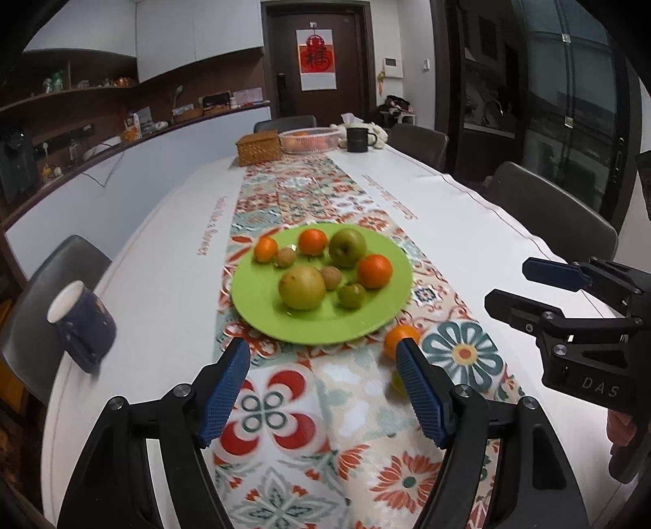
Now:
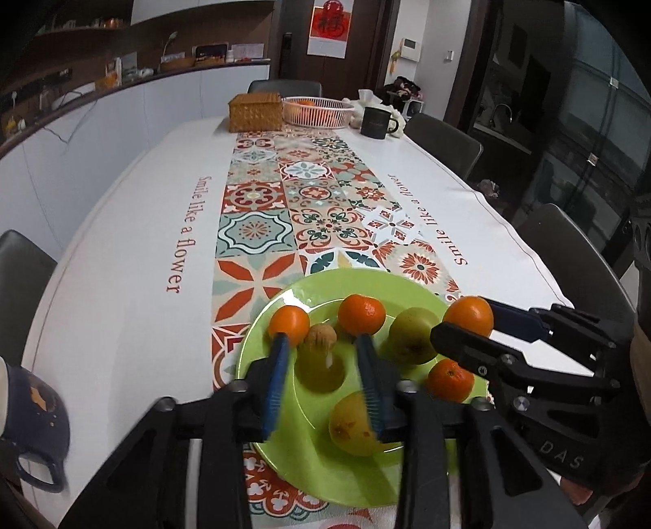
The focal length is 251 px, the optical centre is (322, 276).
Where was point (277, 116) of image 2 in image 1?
[276, 149]
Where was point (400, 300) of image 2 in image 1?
hidden
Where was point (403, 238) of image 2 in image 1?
[362, 210]
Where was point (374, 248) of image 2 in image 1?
[337, 217]
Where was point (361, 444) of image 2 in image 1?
[293, 289]
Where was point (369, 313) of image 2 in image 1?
[315, 238]
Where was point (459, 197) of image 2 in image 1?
[427, 180]
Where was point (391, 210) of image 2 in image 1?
[357, 195]
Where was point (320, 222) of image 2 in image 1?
[301, 209]
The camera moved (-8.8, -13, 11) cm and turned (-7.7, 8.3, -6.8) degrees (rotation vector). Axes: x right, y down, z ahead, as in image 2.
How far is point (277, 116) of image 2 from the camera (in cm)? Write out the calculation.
In image 1: (276, 149)
Lens distortion: too large to triangulate
Depth ≈ 61.8 cm
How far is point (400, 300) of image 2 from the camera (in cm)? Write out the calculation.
In image 1: hidden, so can't triangulate
Depth ≈ 24.6 cm
